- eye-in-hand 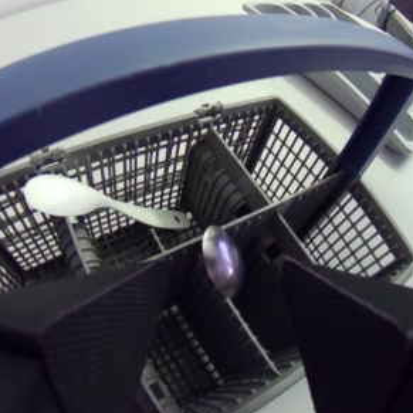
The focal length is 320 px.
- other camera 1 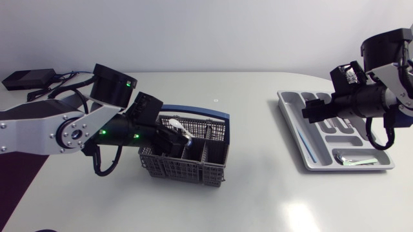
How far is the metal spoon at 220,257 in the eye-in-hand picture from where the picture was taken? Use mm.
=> approximately 131 mm
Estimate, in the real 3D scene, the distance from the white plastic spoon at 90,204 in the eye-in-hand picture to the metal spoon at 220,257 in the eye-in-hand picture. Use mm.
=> approximately 78 mm
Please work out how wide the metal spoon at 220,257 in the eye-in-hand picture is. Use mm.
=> approximately 17 mm
